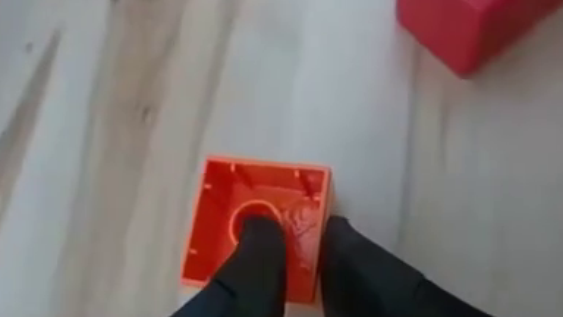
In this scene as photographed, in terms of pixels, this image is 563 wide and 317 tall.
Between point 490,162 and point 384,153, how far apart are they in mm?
26

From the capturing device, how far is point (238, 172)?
103 millimetres

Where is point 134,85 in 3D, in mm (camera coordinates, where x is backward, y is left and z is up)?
(-144, 46, 22)

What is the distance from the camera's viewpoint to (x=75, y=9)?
15.8cm

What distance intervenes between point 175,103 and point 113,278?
2.07 inches

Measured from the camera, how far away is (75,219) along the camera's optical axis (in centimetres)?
13.2

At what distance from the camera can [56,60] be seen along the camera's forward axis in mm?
152

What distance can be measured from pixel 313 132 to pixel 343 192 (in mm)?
19

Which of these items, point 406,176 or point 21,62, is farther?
point 21,62

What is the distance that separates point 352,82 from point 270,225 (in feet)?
0.176

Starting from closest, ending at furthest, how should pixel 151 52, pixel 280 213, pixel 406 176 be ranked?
pixel 280 213
pixel 406 176
pixel 151 52

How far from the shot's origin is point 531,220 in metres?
0.115

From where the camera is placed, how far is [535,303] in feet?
0.359

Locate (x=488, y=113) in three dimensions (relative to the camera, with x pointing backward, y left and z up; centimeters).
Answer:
(-12.6, -5.4, 1.2)

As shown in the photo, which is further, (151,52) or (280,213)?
(151,52)

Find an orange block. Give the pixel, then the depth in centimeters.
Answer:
[217, 217], 10.3 centimeters

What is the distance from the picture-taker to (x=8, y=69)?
0.153 metres

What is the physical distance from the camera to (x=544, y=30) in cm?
13.1
